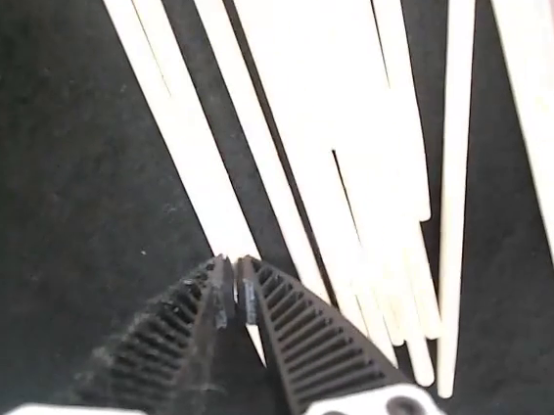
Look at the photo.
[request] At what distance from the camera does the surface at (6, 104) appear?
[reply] about 10.4 cm
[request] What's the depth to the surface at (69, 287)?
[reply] about 11.9 cm
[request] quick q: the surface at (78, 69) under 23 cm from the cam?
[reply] yes
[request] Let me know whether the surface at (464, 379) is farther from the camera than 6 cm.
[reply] yes
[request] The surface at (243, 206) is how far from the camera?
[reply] about 11.8 cm
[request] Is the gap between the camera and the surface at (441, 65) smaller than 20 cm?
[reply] yes
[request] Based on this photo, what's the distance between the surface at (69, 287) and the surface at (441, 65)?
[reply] about 11.3 cm
